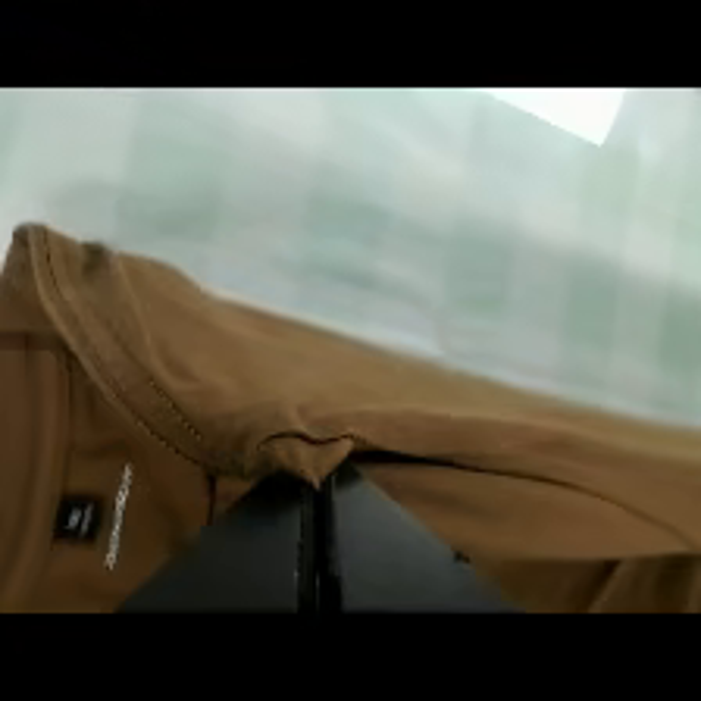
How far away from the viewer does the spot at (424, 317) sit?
About 345 mm from the camera.
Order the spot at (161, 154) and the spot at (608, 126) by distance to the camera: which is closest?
The spot at (161, 154) is closer.
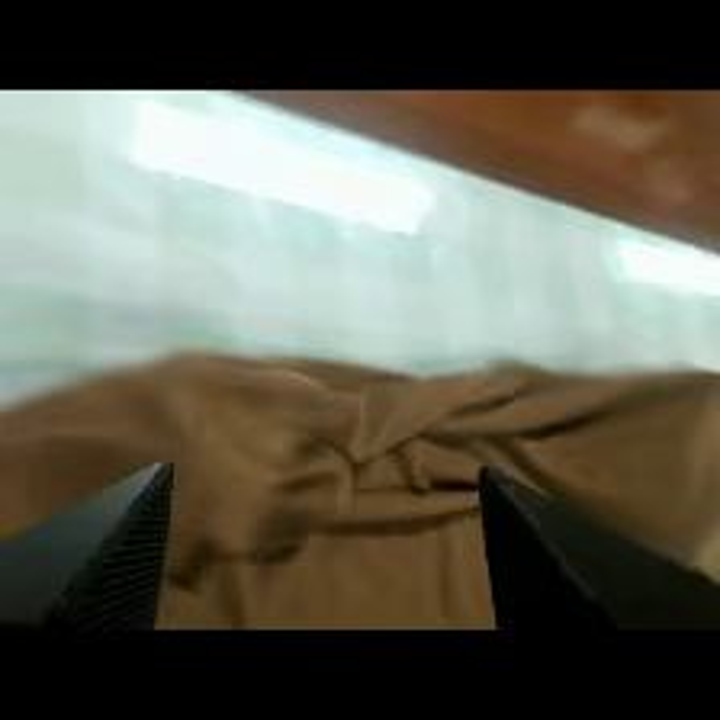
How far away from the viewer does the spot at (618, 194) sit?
About 618 mm from the camera.
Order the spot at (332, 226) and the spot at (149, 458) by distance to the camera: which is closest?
The spot at (149, 458) is closer.
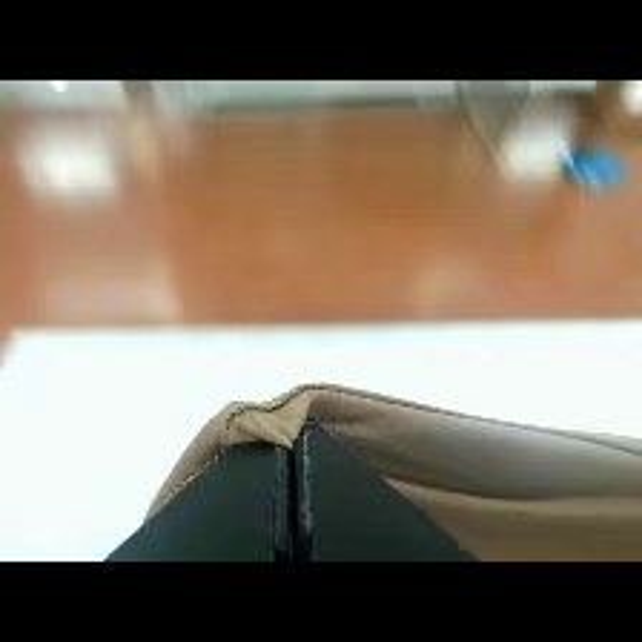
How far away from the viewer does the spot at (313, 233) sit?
About 1029 mm from the camera.
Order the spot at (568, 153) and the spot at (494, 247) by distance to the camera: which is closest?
The spot at (494, 247) is closer.
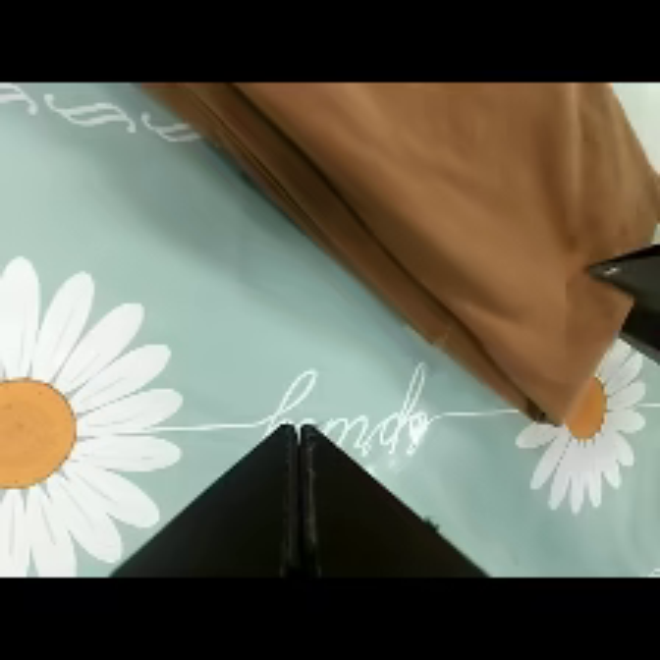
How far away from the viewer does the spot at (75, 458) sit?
About 258 mm from the camera.
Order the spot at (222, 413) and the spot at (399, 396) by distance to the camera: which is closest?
The spot at (222, 413) is closer.
